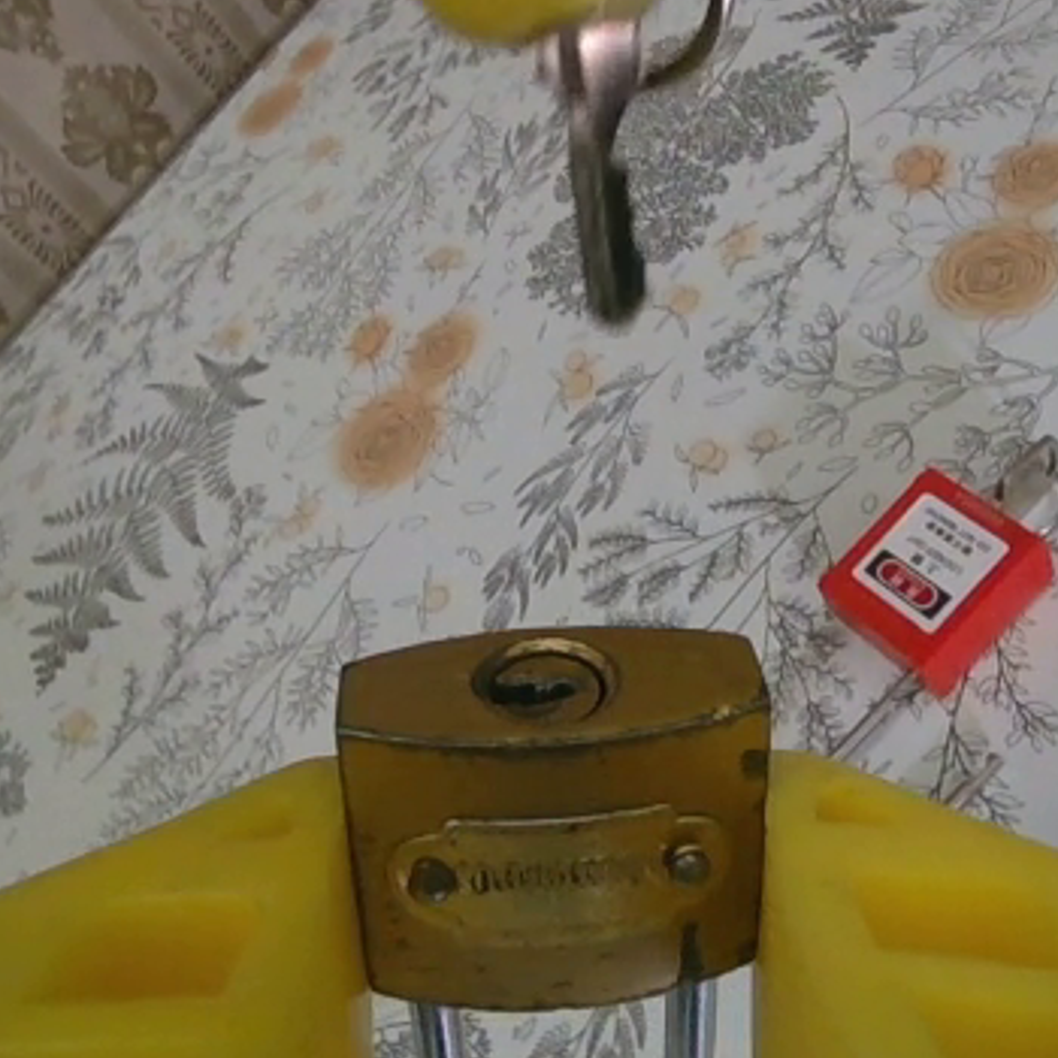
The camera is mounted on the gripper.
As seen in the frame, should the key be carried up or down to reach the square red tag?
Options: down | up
down

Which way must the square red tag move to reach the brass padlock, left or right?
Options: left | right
left

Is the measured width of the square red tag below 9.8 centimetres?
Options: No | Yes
Yes

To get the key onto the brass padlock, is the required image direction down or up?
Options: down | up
down

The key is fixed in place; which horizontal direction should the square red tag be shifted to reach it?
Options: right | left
left

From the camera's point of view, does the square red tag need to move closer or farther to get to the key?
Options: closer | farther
closer

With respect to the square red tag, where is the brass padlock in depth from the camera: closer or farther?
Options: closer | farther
closer

